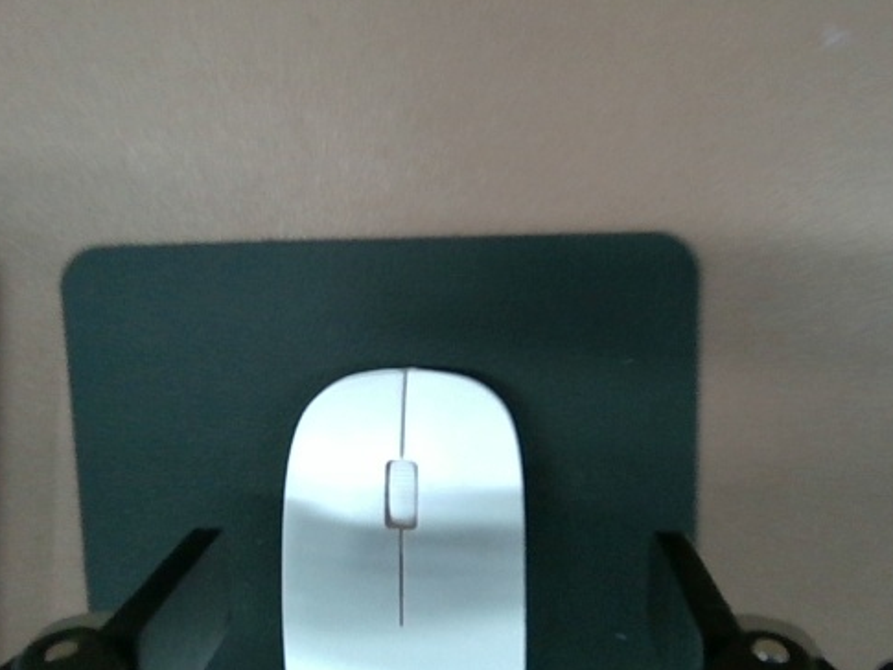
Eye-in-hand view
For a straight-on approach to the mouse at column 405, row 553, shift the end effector 0.8 centimeters to the left and 0.4 centimeters up.
